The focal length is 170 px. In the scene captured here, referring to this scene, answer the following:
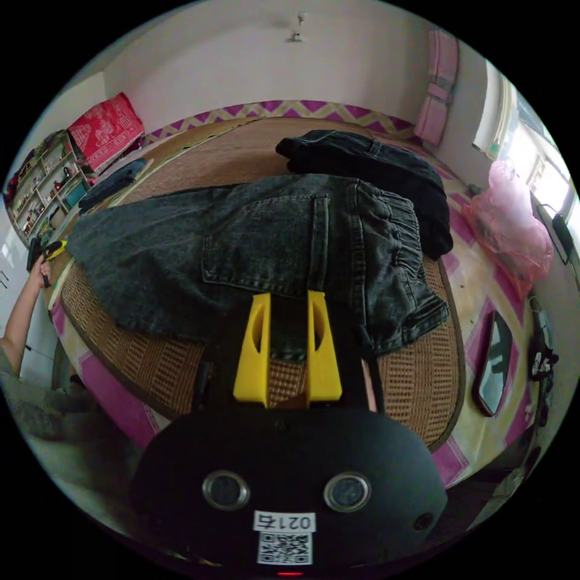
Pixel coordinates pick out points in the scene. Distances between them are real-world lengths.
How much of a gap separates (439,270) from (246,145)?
889mm

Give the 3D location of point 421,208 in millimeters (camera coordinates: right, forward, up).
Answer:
(277, 264, 174)

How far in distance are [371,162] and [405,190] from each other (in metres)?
0.092

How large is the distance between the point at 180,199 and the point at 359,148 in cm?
47.4

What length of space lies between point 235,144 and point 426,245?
90.7 centimetres

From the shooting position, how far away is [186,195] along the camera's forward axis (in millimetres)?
359

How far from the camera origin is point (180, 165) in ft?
1.801

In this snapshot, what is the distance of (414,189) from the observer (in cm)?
26.3

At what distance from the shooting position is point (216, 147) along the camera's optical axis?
0.638 m

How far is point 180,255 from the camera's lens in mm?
257

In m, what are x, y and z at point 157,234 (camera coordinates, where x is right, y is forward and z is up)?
(-0.286, 0.299, 0.129)

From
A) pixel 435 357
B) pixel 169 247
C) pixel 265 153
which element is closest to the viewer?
pixel 435 357

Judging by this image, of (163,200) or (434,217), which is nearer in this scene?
(434,217)

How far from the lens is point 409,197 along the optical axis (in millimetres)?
270

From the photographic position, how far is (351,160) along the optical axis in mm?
290

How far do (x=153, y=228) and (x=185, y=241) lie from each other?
0.147 m

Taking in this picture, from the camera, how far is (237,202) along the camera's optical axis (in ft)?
1.009

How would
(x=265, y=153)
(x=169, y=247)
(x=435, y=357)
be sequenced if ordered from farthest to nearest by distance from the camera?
(x=265, y=153)
(x=169, y=247)
(x=435, y=357)

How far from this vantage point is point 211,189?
1.155ft

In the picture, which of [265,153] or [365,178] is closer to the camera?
[365,178]

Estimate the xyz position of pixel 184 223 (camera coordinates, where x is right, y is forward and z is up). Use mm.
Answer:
(-219, 306, 146)

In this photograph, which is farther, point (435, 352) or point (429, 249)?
point (429, 249)
